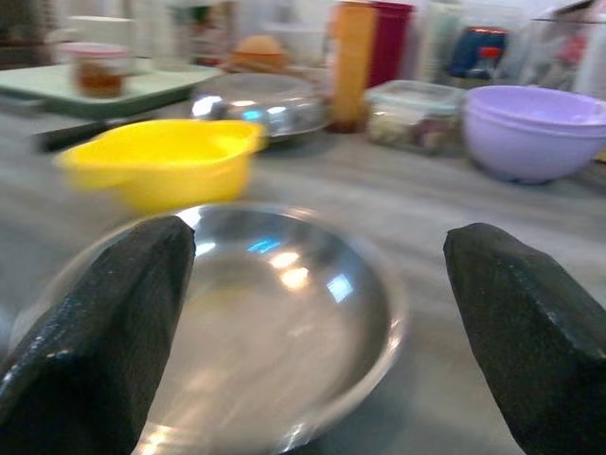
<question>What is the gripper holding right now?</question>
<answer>Nothing, it's open</answer>
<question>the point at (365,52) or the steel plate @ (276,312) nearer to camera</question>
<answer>The steel plate @ (276,312).</answer>
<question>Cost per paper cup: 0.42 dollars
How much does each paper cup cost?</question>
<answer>Each paper cup costs 0.42 dollars.</answer>
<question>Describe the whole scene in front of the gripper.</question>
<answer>A shiny metal bowl sits on a grey surface between two dark gripper fingers, with a yellow container just behind it. Further back are a purple bowl, a clear lidded container, another round metal item and a pale green tray. Assorted jars and other kitchen-type items are crowded along the back.</answer>
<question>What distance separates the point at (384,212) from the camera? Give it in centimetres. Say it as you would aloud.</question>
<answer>Thirty-two centimetres.</answer>
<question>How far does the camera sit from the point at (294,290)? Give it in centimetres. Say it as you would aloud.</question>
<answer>Twenty-one centimetres.</answer>
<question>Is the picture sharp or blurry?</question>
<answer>Most of the picture is blurry, especially the items on the counter.</answer>
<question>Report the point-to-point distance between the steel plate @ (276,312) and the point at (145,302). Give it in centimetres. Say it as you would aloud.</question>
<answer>Fourteen centimetres.</answer>
